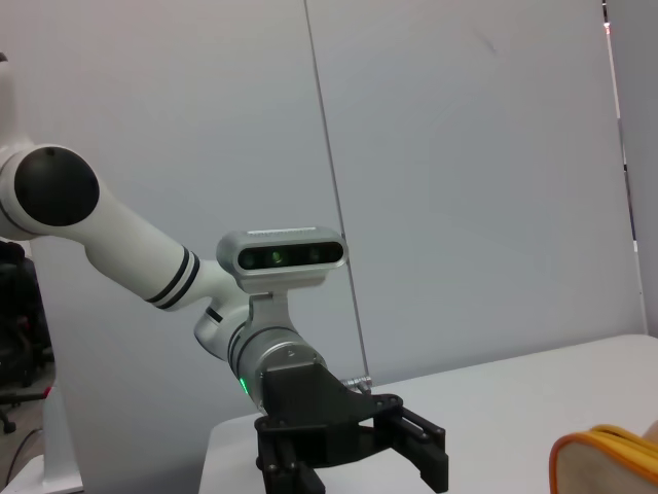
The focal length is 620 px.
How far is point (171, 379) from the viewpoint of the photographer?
0.869m

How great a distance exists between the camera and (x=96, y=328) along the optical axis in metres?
0.852

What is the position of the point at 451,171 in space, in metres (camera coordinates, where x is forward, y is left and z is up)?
(0.874, -0.163, 0.108)

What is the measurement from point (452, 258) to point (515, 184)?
0.447 feet

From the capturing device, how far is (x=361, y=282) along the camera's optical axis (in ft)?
2.907

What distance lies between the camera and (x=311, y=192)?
86.0cm

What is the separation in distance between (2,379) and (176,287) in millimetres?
4476

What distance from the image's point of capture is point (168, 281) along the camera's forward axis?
54.8cm

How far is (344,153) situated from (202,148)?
0.194 meters

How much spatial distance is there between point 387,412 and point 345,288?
484 mm

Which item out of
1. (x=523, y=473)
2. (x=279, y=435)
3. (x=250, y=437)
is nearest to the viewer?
(x=279, y=435)

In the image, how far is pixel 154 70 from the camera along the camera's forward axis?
0.822 m

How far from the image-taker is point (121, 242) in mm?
517

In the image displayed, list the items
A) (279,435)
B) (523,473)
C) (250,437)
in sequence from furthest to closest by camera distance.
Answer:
(250,437) → (523,473) → (279,435)

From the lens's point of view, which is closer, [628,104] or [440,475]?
[440,475]

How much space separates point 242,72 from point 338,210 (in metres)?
0.225

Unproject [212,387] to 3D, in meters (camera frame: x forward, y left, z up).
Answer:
(0.875, 0.173, -0.195)

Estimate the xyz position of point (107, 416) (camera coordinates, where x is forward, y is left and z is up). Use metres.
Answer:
(0.869, 0.316, -0.232)

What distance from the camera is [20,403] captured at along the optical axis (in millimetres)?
4262

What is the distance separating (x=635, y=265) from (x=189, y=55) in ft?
2.265

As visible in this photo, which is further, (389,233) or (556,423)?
(389,233)

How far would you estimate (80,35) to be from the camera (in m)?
0.808

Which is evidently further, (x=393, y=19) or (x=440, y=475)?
(x=393, y=19)
